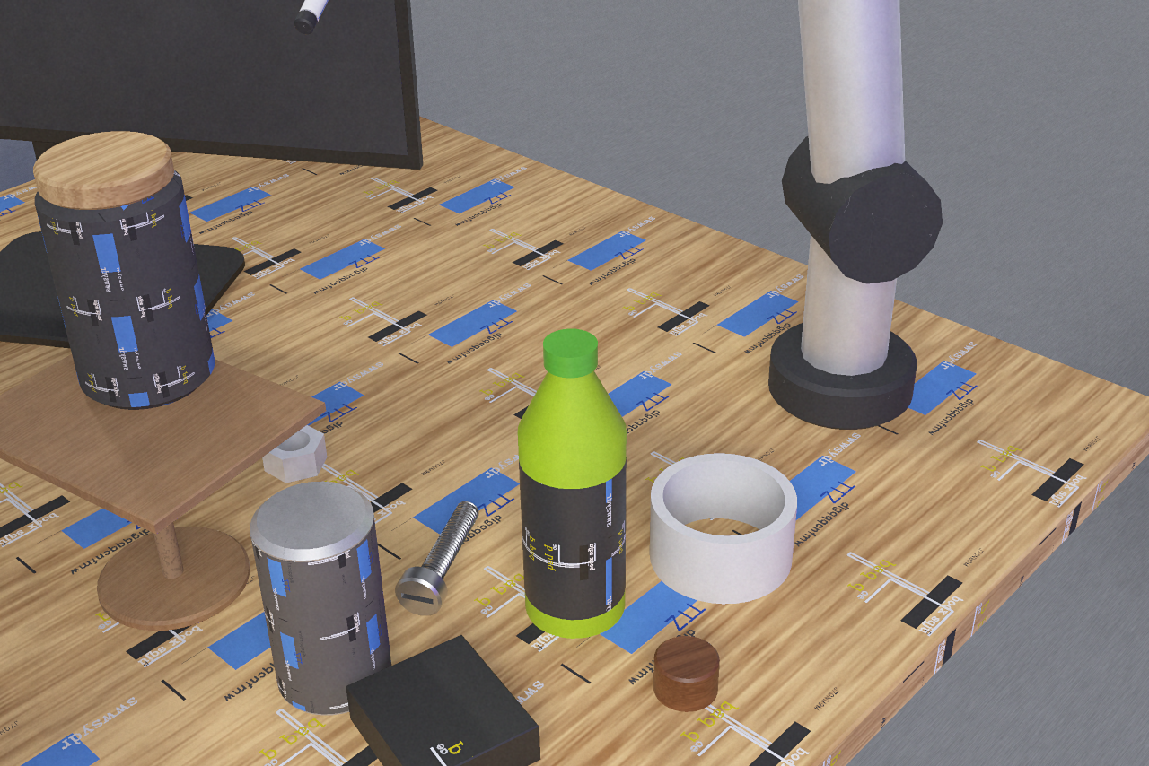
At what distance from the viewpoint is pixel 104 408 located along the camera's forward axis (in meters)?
0.84

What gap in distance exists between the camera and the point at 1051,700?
6.167 ft

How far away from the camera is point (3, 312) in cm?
117.0

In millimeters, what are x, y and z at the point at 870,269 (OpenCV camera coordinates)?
(199, -77, 965)

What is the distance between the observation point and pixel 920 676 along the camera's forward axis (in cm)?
85.0

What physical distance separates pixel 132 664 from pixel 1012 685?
137.3 cm

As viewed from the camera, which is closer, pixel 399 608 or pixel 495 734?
pixel 495 734

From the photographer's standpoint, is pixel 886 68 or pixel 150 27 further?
pixel 150 27

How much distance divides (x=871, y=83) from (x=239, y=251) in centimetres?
59.8

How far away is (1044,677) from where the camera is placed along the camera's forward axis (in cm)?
191.5

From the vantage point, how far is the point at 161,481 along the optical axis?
77.9 cm

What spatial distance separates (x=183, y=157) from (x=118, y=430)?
2.244 feet

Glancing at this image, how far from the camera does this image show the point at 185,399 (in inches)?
33.27

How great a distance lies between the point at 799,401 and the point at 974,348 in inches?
7.10

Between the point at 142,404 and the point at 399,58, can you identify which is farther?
the point at 399,58

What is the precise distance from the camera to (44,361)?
112.5 cm

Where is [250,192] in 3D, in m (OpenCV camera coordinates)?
(-0.310, -0.183, 1.372)
